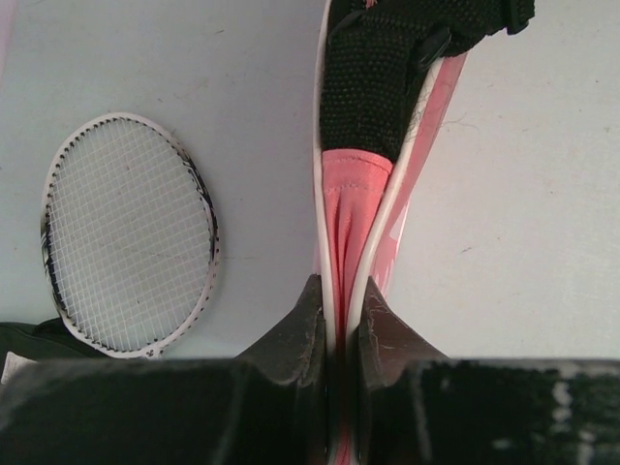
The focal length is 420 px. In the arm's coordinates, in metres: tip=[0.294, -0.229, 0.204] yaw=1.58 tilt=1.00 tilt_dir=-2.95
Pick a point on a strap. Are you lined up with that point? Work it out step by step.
Strap: pixel (390, 38)
Spot straight below the gripper: (413, 276)
Offset right in the picture ≈ 0.028 m (measured parallel to the ground, though from here the point appears left of the landing spot)
Offset up in the picture ≈ 0.056 m
Picture right, in the arm's axes = (cos(yaw), sin(yaw)) = (cos(1.58), sin(1.58)) = (-0.009, 1.000)
Picture up, in the arm's axes = (-sin(yaw), cos(yaw)) = (-1.000, -0.009)
Move = offset right × picture right + offset up × picture up = 0.028 × (-0.009, 1.000) + 0.056 × (-1.000, -0.009) = (-0.056, 0.027) m
Target = tip + move = (0.294, -0.229) + (-0.056, 0.027) = (0.238, -0.202) m
Distance to move = √((-0.056)² + 0.027²) = 0.062 m
Lined up (within 0.02 m)? 0.062 ≥ 0.02, so no
